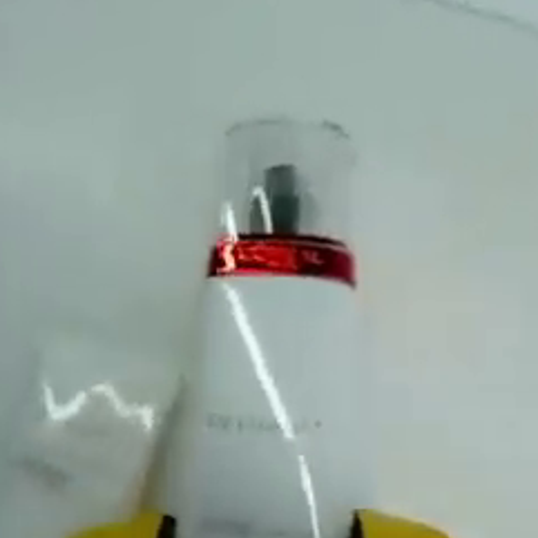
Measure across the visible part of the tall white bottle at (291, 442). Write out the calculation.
Physical span ≈ 4.0 cm
Endpoints: (179, 442), (360, 443)
Apparent span = √((360 − 179)² + (443 − 442)²) = 181 px
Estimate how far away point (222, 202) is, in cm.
17.0
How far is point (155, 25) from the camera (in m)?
0.22
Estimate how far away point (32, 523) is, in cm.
14.8
